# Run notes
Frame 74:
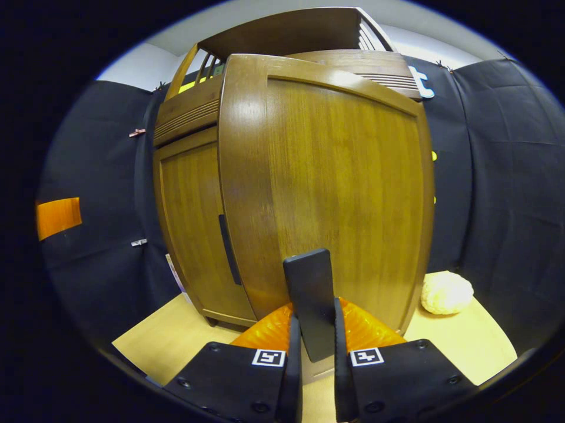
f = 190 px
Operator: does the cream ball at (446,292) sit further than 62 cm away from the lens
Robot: no
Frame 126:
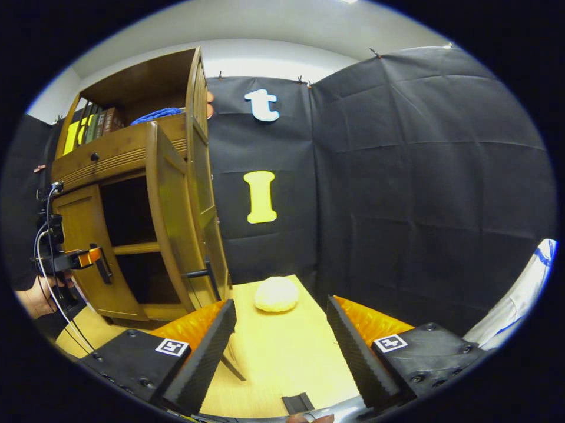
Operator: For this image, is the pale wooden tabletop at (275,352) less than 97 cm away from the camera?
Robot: yes
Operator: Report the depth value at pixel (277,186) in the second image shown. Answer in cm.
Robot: 102.3 cm
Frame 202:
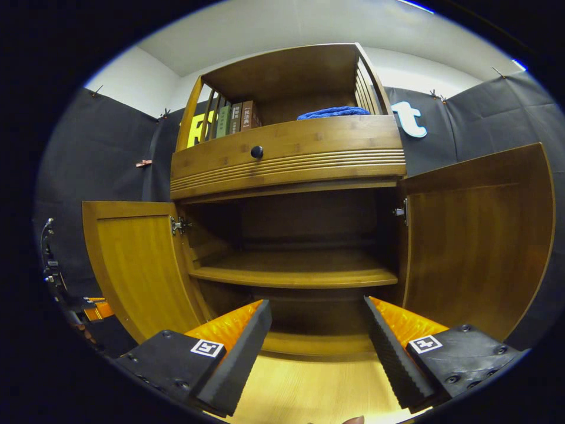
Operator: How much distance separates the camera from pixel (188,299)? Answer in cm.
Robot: 41.6 cm
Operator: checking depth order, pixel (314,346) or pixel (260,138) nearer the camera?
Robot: pixel (260,138)
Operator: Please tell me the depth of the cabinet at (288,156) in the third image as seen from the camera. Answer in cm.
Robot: 34.4 cm
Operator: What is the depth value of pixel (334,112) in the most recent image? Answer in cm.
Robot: 40.1 cm
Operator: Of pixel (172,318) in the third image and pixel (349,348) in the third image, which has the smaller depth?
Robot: pixel (172,318) in the third image
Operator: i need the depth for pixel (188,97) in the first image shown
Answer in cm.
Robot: 26.1 cm
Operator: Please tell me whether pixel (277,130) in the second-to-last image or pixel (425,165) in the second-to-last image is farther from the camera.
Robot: pixel (277,130) in the second-to-last image
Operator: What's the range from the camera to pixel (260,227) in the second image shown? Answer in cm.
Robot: 100.1 cm
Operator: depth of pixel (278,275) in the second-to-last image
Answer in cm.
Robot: 105.2 cm
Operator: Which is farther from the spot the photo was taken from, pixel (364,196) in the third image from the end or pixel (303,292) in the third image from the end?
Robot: pixel (364,196) in the third image from the end
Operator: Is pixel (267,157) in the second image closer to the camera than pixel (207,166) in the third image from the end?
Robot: no
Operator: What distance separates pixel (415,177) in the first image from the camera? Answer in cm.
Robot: 17.7 cm
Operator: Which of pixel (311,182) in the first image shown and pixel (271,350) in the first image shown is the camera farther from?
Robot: pixel (311,182) in the first image shown
